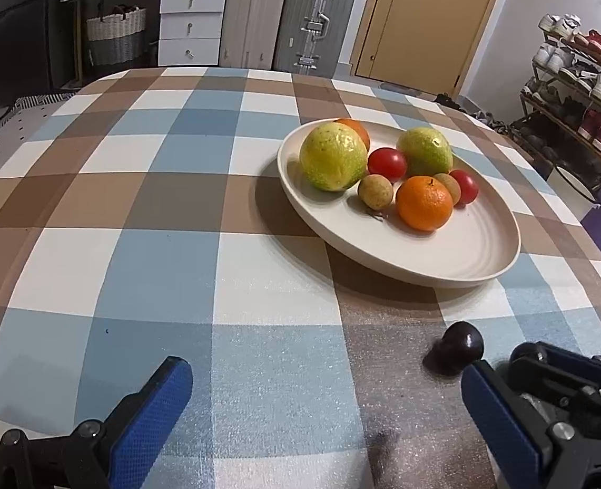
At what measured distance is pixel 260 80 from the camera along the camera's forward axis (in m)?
0.414

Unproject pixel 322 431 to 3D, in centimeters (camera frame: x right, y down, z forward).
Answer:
(0.8, 7.9, 12.2)

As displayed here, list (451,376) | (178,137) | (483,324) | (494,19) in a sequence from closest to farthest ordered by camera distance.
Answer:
(451,376)
(483,324)
(178,137)
(494,19)

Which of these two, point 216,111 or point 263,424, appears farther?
point 216,111

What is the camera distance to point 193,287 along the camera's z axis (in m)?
0.163

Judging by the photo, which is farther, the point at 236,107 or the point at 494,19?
the point at 494,19

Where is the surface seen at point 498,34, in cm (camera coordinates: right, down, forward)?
(142.4, -161.6, 170.8)

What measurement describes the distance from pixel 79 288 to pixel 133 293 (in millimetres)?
35

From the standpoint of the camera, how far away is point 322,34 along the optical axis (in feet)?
4.703

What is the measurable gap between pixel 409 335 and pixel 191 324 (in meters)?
0.114

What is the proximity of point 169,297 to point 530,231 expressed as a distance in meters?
0.326

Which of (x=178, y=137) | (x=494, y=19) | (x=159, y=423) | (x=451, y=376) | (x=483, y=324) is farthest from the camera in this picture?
(x=494, y=19)

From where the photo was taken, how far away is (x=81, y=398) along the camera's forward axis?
0.358 ft

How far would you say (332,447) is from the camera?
117mm

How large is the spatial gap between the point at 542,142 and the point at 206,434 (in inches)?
69.39

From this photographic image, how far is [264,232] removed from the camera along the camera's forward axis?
20.1 cm

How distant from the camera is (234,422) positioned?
0.119 meters

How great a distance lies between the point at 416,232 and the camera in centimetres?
22.2

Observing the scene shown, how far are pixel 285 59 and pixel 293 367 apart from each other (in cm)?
174.7

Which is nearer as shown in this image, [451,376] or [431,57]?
[451,376]

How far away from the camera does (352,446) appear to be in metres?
0.118

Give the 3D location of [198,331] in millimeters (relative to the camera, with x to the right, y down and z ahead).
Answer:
(-49, 41, 147)

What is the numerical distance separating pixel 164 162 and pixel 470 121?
50.5 centimetres
